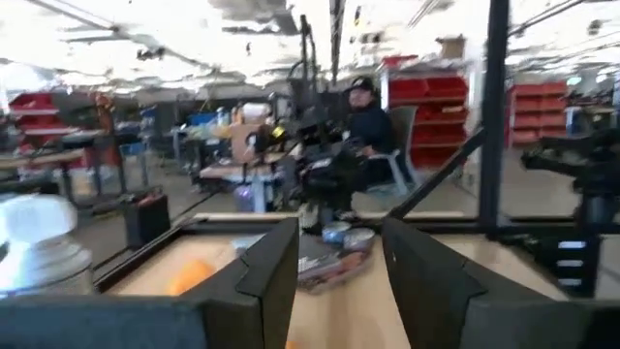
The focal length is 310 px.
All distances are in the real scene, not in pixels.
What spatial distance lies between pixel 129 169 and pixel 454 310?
553.5cm

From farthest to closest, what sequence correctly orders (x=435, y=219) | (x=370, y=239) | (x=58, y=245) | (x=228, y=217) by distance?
(x=228, y=217) > (x=435, y=219) > (x=370, y=239) > (x=58, y=245)

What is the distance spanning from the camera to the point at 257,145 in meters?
2.50

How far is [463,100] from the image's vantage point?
14.667 feet

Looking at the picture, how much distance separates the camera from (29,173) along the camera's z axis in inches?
145.18

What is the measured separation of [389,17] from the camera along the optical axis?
15.806ft

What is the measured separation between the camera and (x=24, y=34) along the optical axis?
4.40m

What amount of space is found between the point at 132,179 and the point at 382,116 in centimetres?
411.0

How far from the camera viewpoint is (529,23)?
4537 mm

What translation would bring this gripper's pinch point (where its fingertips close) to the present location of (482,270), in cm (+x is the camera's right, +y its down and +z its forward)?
(2.7, 0.2, -4.1)

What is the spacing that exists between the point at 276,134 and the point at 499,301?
8.572 feet

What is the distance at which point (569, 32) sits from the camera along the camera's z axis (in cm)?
444.8

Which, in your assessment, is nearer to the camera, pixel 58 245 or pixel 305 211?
pixel 58 245

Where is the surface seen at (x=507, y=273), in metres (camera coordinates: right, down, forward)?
(0.343, 0.170, 0.546)

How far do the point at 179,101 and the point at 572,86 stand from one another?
6053 millimetres

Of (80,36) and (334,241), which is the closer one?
(334,241)

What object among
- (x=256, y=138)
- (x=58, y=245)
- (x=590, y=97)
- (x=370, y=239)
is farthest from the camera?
(x=590, y=97)

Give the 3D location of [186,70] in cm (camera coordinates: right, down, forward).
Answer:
(-207.9, -176.9, 517.1)

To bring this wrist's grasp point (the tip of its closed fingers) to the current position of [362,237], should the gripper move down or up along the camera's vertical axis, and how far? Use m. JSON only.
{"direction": "down", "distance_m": 0.106}

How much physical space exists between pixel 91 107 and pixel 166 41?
1.55 m

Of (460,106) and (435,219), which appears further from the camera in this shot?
(460,106)

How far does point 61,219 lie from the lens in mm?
260

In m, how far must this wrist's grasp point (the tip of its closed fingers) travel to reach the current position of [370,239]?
0.56

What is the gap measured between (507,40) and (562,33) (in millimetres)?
5299

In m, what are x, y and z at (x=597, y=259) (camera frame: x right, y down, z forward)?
(0.643, 0.185, 0.700)

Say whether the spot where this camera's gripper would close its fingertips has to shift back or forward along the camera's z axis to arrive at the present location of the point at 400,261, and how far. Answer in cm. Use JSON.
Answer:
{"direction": "back", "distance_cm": 1.9}

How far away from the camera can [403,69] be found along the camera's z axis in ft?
15.78
